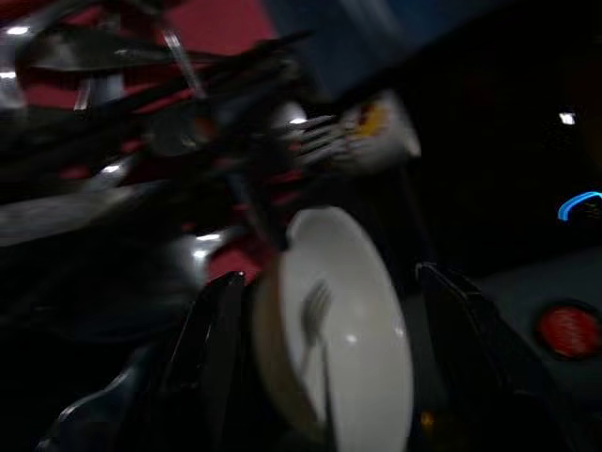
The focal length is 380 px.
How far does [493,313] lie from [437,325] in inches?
0.73

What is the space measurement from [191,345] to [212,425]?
0.60 inches

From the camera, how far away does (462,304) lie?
0.083 meters

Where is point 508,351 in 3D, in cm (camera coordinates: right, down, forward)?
(3.9, 2.5, 7.1)

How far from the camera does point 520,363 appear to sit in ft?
0.228

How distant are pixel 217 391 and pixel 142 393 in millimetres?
16

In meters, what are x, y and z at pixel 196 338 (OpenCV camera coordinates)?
(-0.021, 0.024, 0.076)

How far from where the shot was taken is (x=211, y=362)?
0.246 ft

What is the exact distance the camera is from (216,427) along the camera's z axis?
7.4 cm

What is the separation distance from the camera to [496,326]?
0.076m

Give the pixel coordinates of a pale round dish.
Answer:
(339, 321)

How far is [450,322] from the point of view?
0.088m

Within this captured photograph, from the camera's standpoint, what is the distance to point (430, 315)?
0.103 metres

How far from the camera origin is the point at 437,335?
96 millimetres

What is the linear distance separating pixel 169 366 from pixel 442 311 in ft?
0.210
